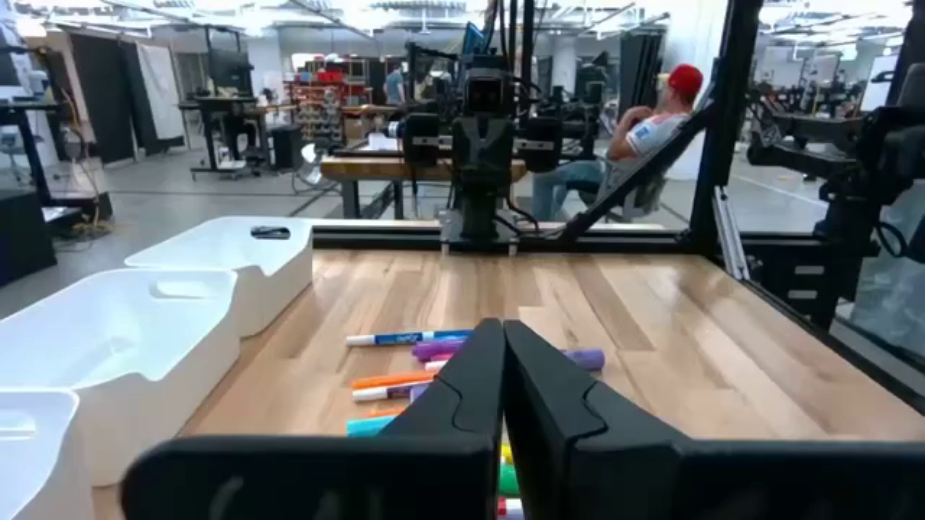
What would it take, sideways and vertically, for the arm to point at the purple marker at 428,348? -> The move is 4.7 centimeters to the left and 17.6 centimeters down.
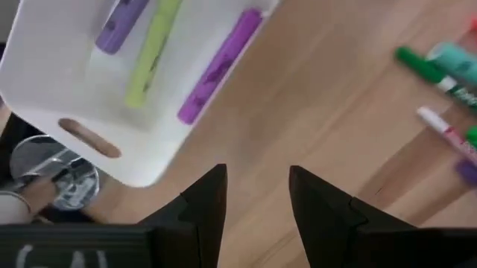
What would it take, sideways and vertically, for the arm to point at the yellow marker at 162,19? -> The move is 7.8 centimeters to the left and 8.0 centimeters up.
